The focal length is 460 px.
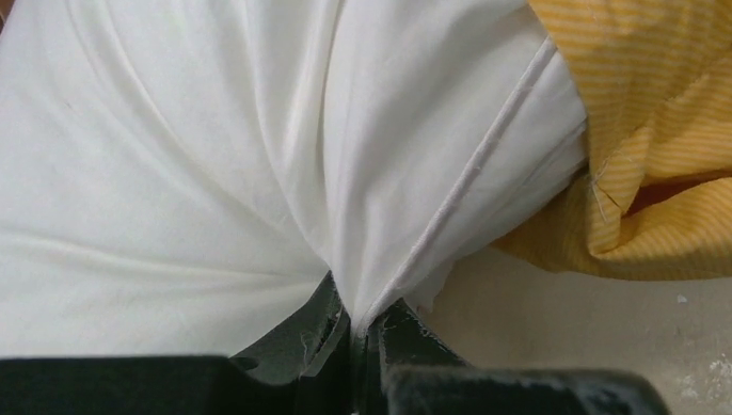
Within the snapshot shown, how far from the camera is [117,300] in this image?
0.148 m

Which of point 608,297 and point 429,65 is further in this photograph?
point 608,297

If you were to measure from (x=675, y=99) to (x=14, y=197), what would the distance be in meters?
0.213

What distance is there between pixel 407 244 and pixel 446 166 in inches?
0.80

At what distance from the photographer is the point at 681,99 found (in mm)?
115

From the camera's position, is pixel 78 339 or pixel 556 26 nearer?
pixel 556 26

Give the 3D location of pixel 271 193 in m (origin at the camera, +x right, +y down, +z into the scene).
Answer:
(-0.026, -0.004, 0.130)

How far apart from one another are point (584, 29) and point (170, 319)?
0.138 metres

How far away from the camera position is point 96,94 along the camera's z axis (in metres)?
0.153

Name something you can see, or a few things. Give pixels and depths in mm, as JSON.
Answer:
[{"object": "bunched pillowcase", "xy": [677, 66], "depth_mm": 107}, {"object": "pillow", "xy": [196, 152], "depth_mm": 137}]

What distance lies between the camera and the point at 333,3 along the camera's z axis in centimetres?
11.2

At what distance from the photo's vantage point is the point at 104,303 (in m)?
0.149

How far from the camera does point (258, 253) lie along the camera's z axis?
0.137 m

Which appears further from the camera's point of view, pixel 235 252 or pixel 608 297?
pixel 608 297

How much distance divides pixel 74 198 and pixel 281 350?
114mm

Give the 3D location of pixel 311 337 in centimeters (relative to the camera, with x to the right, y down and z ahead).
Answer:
(-1.0, 2.4, 8.7)

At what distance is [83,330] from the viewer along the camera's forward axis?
151 mm

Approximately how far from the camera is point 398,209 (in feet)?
0.355
